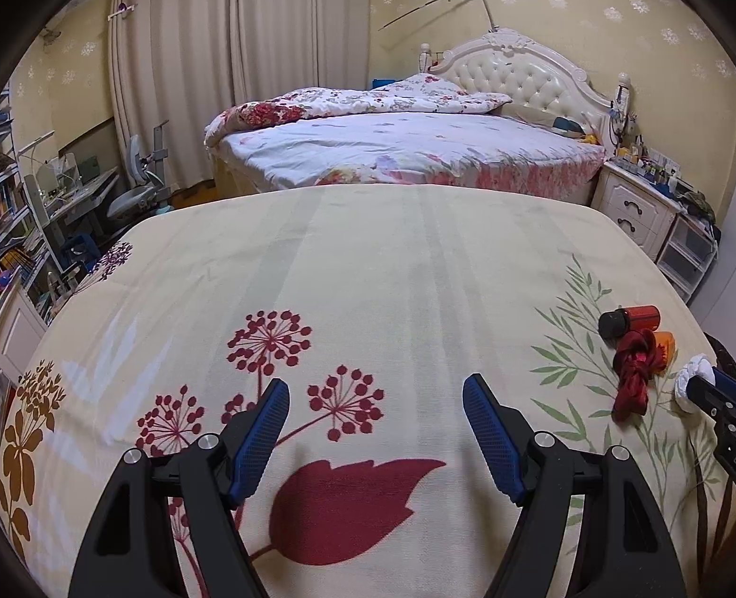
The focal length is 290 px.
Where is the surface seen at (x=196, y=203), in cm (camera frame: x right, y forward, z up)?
(-142.2, 200.6, 80.0)

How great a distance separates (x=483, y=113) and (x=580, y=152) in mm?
698

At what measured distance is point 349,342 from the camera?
176 millimetres

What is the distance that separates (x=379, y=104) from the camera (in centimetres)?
109.2

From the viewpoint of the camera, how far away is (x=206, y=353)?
0.170m

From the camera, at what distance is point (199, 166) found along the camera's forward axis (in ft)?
6.817

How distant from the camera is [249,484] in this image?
0.067m

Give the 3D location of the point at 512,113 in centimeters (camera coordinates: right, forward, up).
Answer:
(90.5, 139.9, 119.5)

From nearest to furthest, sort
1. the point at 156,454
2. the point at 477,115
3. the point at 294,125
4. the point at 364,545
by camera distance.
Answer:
the point at 364,545
the point at 156,454
the point at 294,125
the point at 477,115

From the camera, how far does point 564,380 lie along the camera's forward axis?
0.145 metres

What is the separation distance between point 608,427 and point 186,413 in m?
0.251

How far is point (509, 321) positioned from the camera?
0.600 ft

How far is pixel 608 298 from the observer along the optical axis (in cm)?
19.6

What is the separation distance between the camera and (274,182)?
1.782ft

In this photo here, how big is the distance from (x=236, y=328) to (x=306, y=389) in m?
0.073

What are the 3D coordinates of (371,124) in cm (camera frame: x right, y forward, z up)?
(0.8, 79.9, 55.0)

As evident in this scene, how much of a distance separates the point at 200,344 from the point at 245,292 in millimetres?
56

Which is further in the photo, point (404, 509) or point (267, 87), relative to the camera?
point (267, 87)

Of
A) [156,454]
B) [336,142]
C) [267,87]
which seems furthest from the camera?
[267,87]

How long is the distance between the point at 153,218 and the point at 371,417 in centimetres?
45.5

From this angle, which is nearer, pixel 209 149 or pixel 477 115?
pixel 209 149

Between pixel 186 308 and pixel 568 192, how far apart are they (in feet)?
4.189

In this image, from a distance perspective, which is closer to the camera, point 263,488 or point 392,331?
point 263,488
